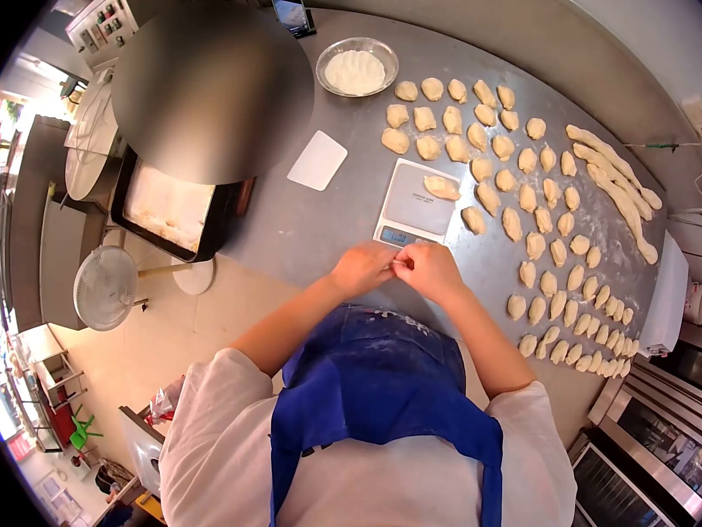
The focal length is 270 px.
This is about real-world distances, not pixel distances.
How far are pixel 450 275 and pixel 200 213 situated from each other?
0.54 metres

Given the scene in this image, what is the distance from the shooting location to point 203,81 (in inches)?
19.28

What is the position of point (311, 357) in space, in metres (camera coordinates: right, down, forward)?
(-0.068, 0.153, 0.422)

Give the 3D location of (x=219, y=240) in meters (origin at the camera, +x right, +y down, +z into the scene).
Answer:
(-0.315, -0.054, 0.586)

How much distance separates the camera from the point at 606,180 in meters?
0.48

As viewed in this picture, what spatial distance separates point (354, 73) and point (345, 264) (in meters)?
0.46

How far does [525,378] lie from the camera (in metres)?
0.32

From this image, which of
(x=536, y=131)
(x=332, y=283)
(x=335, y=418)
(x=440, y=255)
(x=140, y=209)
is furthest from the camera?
(x=140, y=209)

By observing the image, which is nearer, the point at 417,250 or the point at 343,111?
the point at 417,250

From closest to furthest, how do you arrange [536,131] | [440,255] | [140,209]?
1. [440,255]
2. [536,131]
3. [140,209]

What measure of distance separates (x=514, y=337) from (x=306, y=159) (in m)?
0.67

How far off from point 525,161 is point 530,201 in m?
0.10

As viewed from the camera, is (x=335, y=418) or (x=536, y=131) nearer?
(x=335, y=418)

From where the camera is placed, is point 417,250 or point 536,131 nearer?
point 417,250

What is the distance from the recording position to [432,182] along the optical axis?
0.51m

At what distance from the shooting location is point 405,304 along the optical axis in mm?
603

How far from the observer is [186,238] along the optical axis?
1.823 ft

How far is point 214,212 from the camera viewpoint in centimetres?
52.2

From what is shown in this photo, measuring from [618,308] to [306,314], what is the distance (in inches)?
34.61

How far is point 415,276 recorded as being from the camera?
16.08 inches

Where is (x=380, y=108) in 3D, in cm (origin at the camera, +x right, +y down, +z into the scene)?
(6.2, -36.6, 55.9)

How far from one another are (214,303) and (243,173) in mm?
1049

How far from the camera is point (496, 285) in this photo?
570mm
